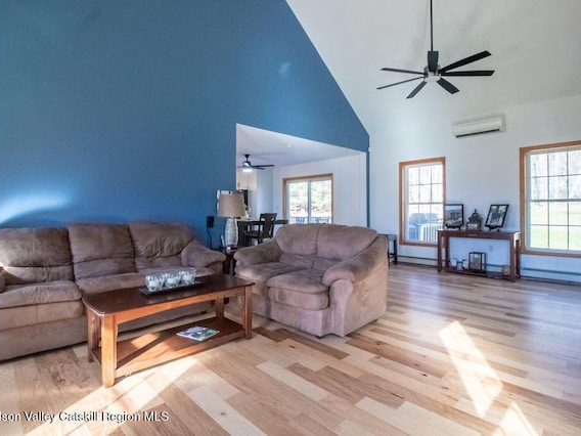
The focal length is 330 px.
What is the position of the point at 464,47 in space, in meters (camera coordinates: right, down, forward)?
(2.58, -2.51, 4.75)

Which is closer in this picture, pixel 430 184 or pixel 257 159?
pixel 430 184

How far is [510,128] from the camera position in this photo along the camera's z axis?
5407 mm

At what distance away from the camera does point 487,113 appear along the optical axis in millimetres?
5652

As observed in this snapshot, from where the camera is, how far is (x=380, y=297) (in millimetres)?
3266

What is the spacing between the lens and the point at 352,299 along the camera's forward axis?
9.46 feet

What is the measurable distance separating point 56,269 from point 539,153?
678 centimetres

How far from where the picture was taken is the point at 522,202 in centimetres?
531

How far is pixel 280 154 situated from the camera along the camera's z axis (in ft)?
23.9

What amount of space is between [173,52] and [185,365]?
12.4ft

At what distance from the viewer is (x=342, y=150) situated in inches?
279

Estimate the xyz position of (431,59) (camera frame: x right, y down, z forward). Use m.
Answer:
(1.68, -1.88, 3.84)

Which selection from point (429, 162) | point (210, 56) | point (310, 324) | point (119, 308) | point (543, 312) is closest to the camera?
point (119, 308)

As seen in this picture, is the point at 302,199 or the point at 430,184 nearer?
the point at 430,184

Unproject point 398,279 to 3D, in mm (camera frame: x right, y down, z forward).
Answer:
(1744, 998, 5222)

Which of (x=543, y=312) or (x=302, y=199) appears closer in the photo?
(x=543, y=312)

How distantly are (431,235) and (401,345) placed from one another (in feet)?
14.4

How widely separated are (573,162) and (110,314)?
6379 mm

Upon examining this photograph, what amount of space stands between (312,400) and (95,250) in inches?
105

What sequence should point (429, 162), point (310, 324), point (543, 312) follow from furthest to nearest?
point (429, 162) → point (543, 312) → point (310, 324)

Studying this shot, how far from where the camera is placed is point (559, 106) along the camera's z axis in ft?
16.2

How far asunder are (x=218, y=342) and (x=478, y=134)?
5601 mm

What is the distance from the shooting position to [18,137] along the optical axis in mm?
3316
